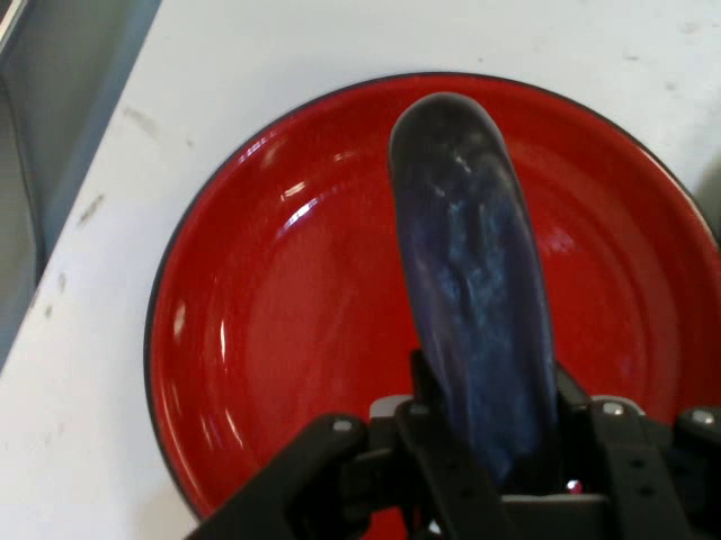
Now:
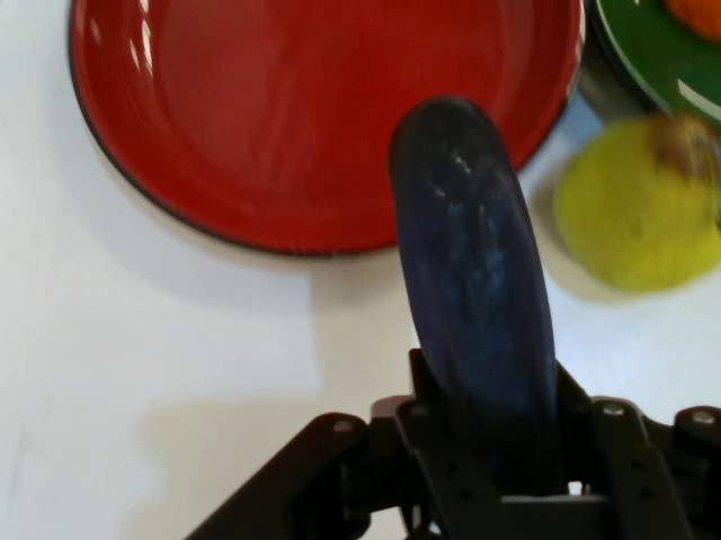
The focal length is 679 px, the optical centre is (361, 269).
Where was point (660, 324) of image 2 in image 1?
out of view
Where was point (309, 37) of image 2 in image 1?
[413, 337]
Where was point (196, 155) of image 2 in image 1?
hidden
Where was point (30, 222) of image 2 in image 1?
out of view
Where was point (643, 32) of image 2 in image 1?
out of view
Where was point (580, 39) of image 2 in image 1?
out of view
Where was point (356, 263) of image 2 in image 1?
out of view
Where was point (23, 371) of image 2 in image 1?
out of view
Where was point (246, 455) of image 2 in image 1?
out of view
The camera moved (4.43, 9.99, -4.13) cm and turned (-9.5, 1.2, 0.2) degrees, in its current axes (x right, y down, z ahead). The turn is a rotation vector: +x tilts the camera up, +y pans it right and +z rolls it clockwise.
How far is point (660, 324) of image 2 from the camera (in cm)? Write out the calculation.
In image 1: out of view, so can't triangulate
Estimated depth ≈ 32.7 cm
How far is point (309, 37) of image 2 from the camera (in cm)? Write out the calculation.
In image 1: (413, 337)
Lens distortion: small
Corrected for the turn = (413, 337) rotated by (9.5, -1.2, -0.2) degrees = (399, 224)
Disparity in y = 224 − 37 = 187 px
Pixels from centre = 224 − 269 = -45 px
Depth = (focal length × move down − pixels from centre × move ahead) / disparity = (679 × 9.99 − (-45) × (-4.13)) / 187 = (6783.21 − 185.85) / 187 = 6597.36 / 187 = 35.3 cm
